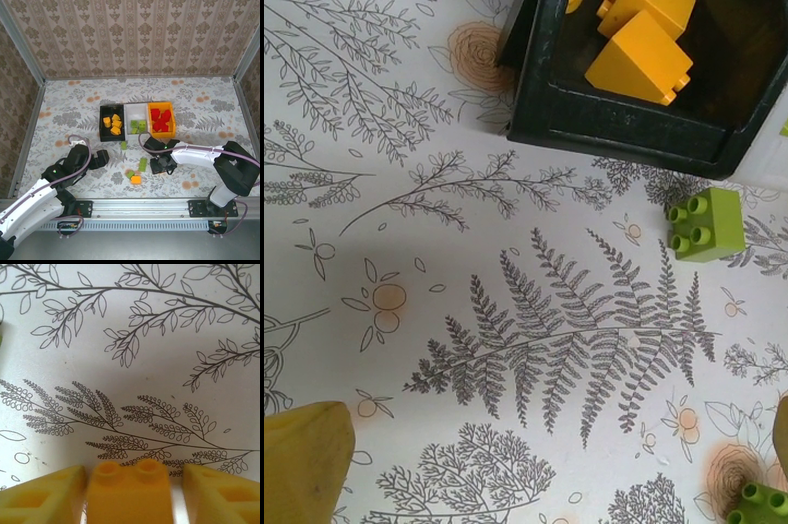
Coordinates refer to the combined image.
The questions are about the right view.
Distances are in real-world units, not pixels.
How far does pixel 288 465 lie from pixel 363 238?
11.5cm

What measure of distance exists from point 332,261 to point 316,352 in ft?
0.117

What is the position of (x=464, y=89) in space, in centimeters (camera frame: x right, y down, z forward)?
(-3.0, -8.4, 20.8)

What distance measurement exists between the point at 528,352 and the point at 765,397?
14.2 cm

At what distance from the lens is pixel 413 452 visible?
168 mm

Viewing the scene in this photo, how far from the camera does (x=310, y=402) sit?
0.161 m

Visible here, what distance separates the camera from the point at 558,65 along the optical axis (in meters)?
0.225

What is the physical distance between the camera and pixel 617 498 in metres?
0.190

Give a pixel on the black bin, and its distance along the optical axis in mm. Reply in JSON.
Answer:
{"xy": [638, 125], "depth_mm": 188}

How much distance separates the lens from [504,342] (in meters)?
0.188

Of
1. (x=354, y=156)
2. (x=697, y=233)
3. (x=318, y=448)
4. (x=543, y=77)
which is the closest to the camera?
(x=318, y=448)

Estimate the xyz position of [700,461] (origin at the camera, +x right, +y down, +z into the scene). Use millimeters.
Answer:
(88, 100, 207)

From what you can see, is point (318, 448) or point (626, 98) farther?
point (626, 98)

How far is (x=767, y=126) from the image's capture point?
197 mm

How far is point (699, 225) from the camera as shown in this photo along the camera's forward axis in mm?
209

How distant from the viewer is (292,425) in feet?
0.268

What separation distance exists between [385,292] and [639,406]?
12.9cm

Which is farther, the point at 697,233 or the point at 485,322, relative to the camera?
the point at 697,233
